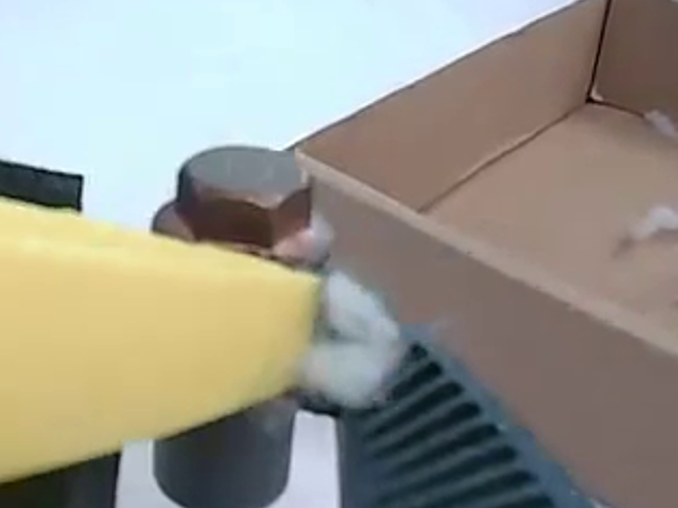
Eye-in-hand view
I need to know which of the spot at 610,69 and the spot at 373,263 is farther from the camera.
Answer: spot at 610,69
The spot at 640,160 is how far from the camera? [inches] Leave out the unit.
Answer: 12.0
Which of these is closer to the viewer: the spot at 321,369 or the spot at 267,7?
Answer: spot at 321,369
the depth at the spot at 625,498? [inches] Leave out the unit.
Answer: 7.2
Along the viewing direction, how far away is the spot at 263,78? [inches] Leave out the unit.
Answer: 14.2
